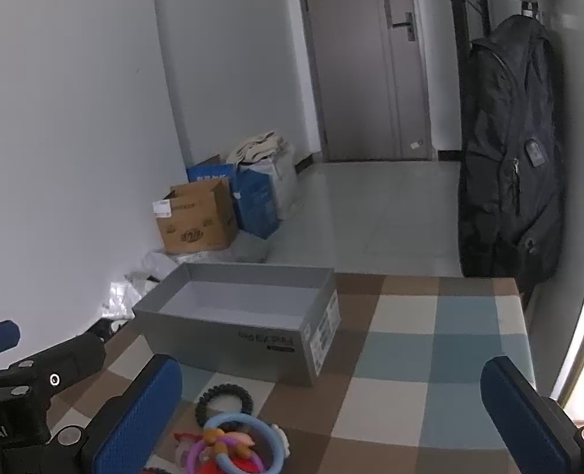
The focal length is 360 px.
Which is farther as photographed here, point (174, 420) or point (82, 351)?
point (174, 420)

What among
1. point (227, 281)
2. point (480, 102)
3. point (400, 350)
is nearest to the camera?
point (400, 350)

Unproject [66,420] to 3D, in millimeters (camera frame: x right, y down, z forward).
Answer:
(-225, 170, 264)

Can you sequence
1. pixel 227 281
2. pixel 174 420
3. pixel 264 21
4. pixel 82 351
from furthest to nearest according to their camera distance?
pixel 264 21 > pixel 227 281 > pixel 174 420 > pixel 82 351

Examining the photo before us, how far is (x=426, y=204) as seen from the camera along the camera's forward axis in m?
1.665

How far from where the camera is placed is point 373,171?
228.7cm

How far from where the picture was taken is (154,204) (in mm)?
1235

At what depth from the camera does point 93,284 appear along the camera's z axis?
42.61 inches

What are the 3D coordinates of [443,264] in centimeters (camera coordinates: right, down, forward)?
(51.8, 9.3, 115.0)

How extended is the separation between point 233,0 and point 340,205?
130.9 centimetres

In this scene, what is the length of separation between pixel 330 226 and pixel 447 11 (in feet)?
5.489

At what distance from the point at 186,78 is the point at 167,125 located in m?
0.279

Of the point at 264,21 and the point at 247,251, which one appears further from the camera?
the point at 264,21

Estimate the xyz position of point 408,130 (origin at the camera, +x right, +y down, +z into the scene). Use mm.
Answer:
(799, -758, 2348)

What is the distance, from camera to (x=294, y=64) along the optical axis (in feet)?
7.758

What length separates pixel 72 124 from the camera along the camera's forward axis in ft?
3.180

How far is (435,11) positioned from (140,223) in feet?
7.043

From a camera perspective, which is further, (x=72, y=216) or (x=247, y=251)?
(x=247, y=251)

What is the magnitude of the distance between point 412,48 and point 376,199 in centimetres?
116.3

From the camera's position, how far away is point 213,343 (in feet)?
0.957

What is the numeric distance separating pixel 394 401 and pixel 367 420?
2.7 cm

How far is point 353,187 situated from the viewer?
208.0 cm

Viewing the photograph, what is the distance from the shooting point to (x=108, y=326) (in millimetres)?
1097
